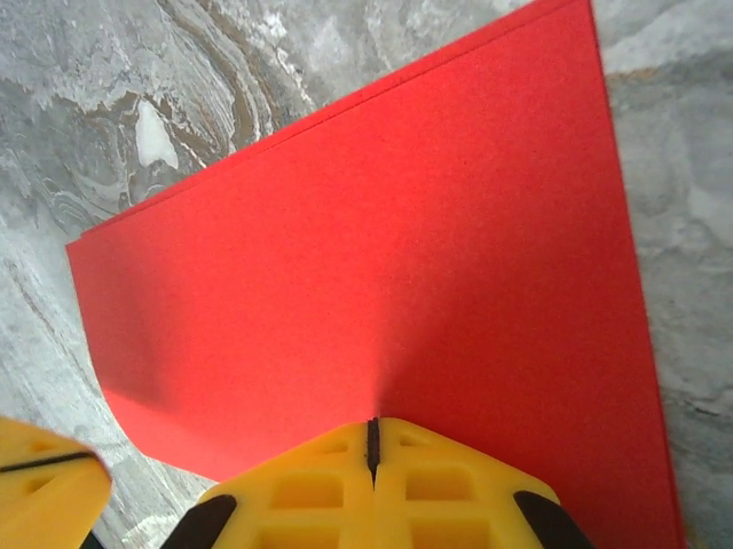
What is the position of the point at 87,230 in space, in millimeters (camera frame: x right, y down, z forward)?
(-107, -17, 170)

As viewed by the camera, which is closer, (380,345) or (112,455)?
(380,345)

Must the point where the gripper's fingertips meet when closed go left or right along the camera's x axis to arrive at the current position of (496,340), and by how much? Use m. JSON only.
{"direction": "right", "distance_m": 0.019}

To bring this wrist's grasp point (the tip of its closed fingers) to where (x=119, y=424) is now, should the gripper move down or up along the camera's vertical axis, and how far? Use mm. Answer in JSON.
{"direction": "down", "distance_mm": 36}

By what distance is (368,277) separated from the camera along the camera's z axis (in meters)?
0.084

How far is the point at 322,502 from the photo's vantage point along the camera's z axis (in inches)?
2.87

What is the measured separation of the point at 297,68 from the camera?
3.22 inches

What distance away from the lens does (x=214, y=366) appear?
0.442 ft

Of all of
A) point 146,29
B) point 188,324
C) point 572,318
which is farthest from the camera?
point 188,324

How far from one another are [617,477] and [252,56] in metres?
0.097

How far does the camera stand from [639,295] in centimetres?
5.6

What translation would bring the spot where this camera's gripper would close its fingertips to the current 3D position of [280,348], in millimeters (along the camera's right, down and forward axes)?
(-23, -17, 17)

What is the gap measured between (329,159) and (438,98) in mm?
25

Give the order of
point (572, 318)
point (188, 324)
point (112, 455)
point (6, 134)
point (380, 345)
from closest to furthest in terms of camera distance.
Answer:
1. point (572, 318)
2. point (380, 345)
3. point (188, 324)
4. point (6, 134)
5. point (112, 455)

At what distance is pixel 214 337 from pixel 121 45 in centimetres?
8.3

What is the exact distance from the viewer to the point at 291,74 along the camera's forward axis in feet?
0.272

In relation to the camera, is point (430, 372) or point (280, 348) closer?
point (430, 372)

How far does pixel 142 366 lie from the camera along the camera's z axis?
0.173m

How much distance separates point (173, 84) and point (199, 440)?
0.117 meters

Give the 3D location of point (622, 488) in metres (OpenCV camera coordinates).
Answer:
(0.037, 0.031, 0.064)

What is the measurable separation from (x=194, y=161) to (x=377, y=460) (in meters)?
0.084

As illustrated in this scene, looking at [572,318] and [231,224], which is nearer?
[572,318]

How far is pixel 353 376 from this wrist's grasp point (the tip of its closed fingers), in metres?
0.014

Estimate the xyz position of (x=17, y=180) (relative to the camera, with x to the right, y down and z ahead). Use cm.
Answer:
(-16.6, -4.5, 21.0)

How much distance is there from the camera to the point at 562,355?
64 millimetres

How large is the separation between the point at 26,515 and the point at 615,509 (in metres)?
0.129

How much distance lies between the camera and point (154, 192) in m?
0.129
